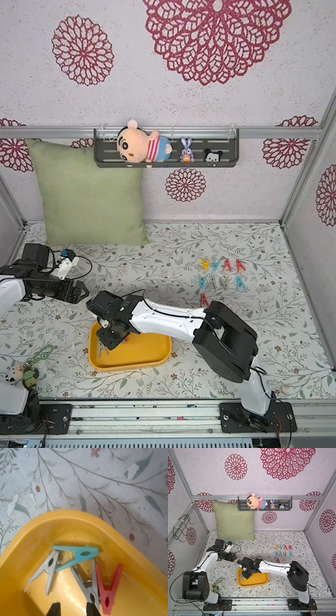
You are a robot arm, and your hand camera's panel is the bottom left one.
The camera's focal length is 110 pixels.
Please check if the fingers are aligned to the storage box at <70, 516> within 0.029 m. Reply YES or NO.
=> NO
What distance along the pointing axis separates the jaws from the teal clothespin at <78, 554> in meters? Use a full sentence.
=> The remaining forward travel before the fingers are even with the teal clothespin at <78, 554> is 0.049 m.
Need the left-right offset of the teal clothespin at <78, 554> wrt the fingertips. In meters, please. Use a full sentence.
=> The left/right displacement of the teal clothespin at <78, 554> relative to the tool tip is 0.006 m to the right.
